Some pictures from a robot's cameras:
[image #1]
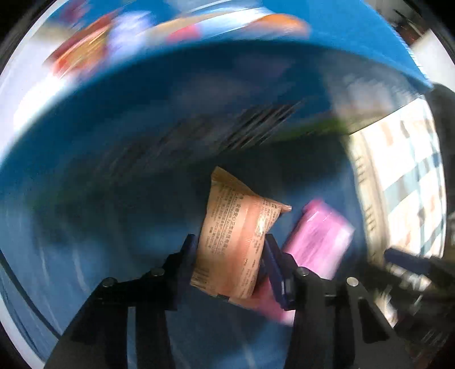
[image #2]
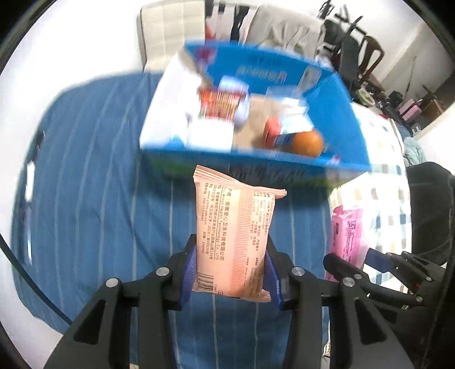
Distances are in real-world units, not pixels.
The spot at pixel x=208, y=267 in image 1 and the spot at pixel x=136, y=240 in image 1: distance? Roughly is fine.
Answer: The vector from the spot at pixel x=208, y=267 in image 1 to the spot at pixel x=136, y=240 in image 1 has a length of 6 centimeters.
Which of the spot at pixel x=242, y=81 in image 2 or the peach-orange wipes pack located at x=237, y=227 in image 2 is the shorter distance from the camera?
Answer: The spot at pixel x=242, y=81 in image 2 and the peach-orange wipes pack located at x=237, y=227 in image 2 differ in depth, and the closer of them is the peach-orange wipes pack located at x=237, y=227 in image 2.
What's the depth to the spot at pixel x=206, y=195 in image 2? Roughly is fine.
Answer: The camera sees the spot at pixel x=206, y=195 in image 2 at a depth of 10 centimeters.
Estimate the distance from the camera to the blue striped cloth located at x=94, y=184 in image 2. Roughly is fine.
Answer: The camera's distance to the blue striped cloth located at x=94, y=184 in image 2 comes out to 22 centimeters.
